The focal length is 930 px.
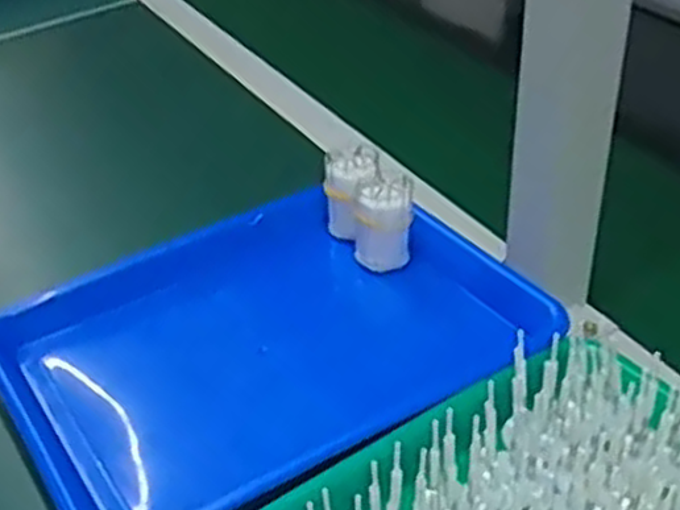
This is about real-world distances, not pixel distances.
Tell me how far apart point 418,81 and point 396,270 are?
169.5 cm

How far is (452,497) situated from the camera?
48.0cm

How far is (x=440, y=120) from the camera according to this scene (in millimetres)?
2337

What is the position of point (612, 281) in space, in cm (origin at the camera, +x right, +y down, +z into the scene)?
(21.2, 2.2, 75.0)

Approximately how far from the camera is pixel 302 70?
7.343ft

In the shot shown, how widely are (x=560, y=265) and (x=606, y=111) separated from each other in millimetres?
105

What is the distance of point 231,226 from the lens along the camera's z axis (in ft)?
2.316

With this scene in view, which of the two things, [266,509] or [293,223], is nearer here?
[266,509]

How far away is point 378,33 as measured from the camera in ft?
7.490

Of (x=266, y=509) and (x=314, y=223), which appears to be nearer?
(x=266, y=509)

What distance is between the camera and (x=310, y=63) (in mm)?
2226

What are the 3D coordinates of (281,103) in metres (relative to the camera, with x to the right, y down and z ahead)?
(-0.089, -0.220, 1.395)

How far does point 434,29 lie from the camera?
237.3 cm

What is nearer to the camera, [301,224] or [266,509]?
[266,509]

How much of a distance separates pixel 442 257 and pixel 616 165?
0.164m

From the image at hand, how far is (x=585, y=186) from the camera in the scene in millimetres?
591

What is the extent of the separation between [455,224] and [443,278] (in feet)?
0.179

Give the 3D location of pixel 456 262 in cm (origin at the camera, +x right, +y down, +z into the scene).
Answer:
(8.0, 0.7, 65.9)

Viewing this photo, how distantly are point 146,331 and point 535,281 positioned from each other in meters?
0.274

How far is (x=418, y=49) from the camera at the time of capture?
90.06 inches

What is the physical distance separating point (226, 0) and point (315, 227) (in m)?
1.522
